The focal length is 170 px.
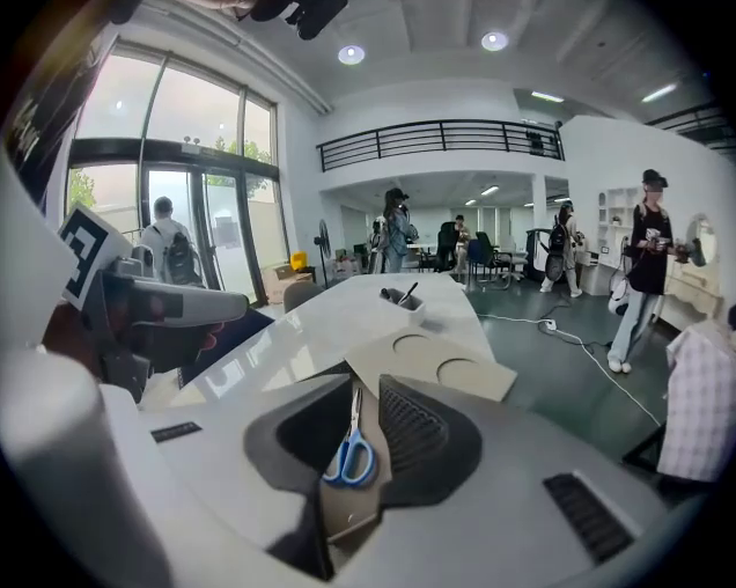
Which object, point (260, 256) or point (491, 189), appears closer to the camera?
point (260, 256)

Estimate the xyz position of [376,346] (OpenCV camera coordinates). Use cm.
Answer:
(1.6, 9.8, 31.4)

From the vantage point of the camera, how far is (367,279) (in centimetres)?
106.2

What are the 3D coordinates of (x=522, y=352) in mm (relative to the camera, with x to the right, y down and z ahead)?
(1335, 513, 1170)

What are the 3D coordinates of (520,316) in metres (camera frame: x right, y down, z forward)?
(1.812, 0.277, 1.672)

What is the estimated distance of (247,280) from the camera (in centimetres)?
257.8

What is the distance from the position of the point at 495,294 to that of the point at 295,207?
3.951 meters

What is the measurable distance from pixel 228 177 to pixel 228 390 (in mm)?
3260

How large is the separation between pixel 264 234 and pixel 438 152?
3.845 m

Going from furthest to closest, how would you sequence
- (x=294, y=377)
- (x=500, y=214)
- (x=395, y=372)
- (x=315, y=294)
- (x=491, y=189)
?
1. (x=500, y=214)
2. (x=491, y=189)
3. (x=315, y=294)
4. (x=294, y=377)
5. (x=395, y=372)

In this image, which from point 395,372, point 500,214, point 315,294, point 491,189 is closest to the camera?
point 395,372

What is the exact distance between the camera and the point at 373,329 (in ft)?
1.560

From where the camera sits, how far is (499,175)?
2.932m

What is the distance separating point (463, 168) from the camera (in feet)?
9.275

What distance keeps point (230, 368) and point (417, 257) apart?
3.043 meters

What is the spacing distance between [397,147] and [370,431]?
4617mm

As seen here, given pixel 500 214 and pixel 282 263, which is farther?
pixel 500 214

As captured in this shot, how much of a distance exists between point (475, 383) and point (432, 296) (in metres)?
0.485

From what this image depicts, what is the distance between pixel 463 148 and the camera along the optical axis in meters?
2.770

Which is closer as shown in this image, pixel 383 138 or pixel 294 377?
pixel 294 377

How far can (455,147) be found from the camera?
111.11 inches

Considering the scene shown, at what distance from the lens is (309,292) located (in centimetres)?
93.0

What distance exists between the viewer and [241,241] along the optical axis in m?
2.398
